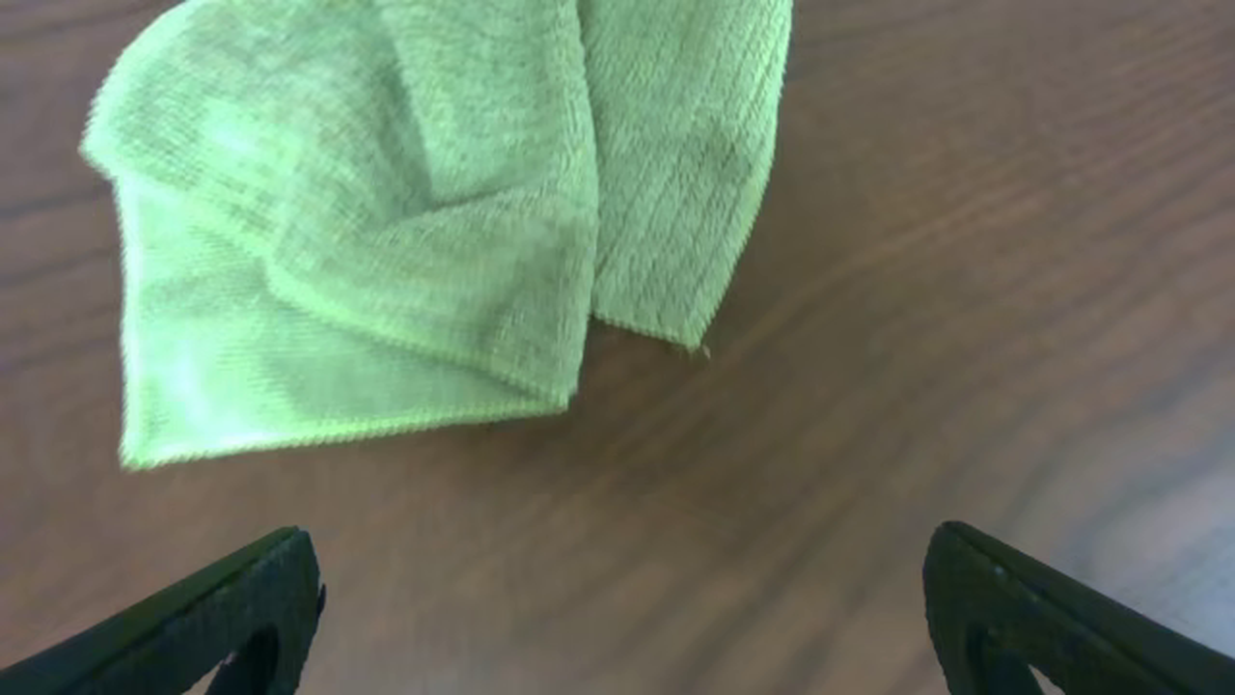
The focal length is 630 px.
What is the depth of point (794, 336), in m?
0.195
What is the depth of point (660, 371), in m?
0.189
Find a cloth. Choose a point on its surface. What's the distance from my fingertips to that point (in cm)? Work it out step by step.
Where the fingertips would meet: at (610, 575), depth ≈ 9.5 cm
Cloth: at (427, 176), depth ≈ 18.8 cm
Forward = object depth - fingertip depth = 18.8 - 9.5 = 9.3 cm
Right of the fingertips ≈ -5.5 cm
Down from the fingertips ≈ -8.5 cm
Straight-line distance = √(forward² + right² + down²) = √(9.3² + (-5.5)² + (-8.5)²) = 13.7 cm
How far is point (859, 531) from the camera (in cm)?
18.0
